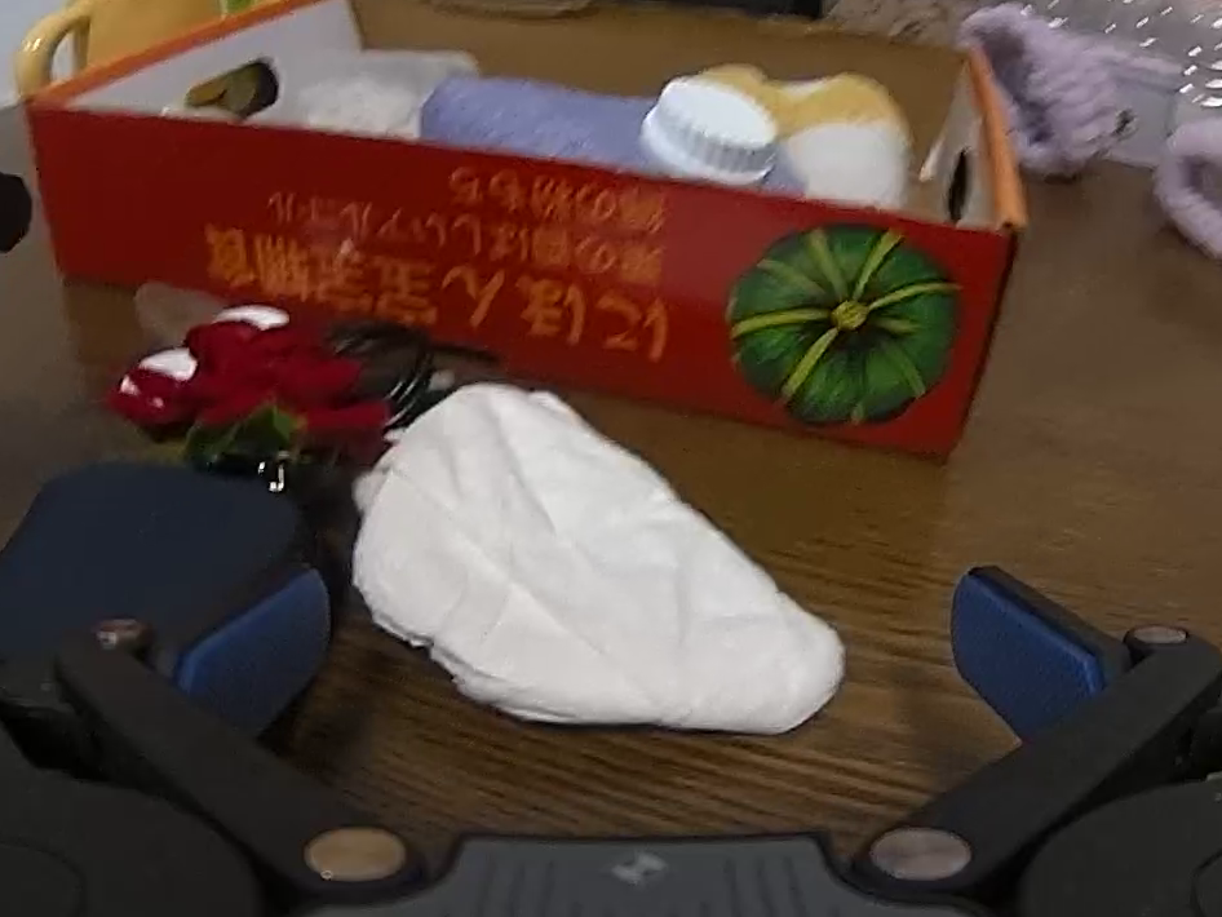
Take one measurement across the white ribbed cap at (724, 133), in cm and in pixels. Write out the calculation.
True size ≈ 4.0 cm
Endpoints: (645, 118), (777, 144)
Apparent size = √((777 - 645)² + (144 - 118)²) = 135 px
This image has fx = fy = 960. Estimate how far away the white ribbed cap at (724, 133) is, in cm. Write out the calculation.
Distance = focal length · true size / apparent size = 960 · 4.0 / 135 = 28.4 cm
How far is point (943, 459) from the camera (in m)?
0.255
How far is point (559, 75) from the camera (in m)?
0.465
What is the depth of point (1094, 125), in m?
0.452
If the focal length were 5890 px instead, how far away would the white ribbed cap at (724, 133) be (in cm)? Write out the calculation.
Distance = focal length · true size / apparent size = 5890 · 4.0 / 135 = 174.5 cm
